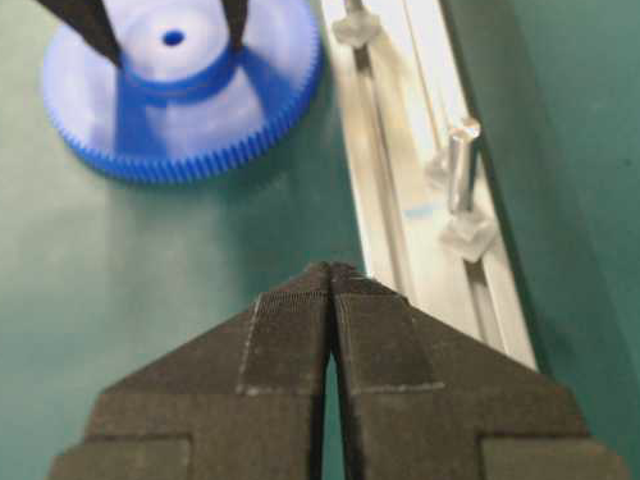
Q: Quick one: depth of the surface at (300, 56)? Roughly is fine. Tell me briefly.
A: Looks like 0.43 meters.
Q: distance camera the shaft @ (461, 168)
Roughly is fine. Answer in a sentence.
A: It's roughly 0.33 meters from the lens.
Q: How far away from the viewer does the surface at (320, 113) sit? Roughly is fine. Tell me briefly.
A: 0.43 meters or so.
Q: Seen from the camera, which is farther off, the surface at (425, 453) or the surface at (209, 95)? Answer in a sentence.
A: My answer is the surface at (209, 95).
Q: What's the distance to the surface at (353, 120) from the camera position? Roughly is fine. Answer in a sentence.
A: I'd say 0.40 meters.
Q: Work out how far the surface at (243, 474) is from the camera's viewpoint. Roughly is fine. Tell me briefly.
A: Around 0.08 meters.
